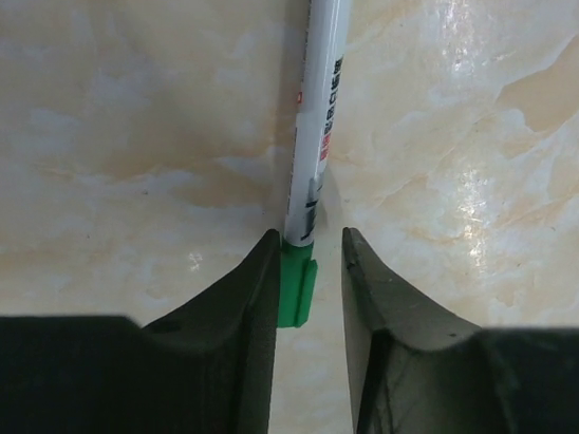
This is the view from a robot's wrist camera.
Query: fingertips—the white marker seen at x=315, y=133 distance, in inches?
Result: 1.5 inches
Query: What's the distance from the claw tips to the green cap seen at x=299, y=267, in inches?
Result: 0.5 inches
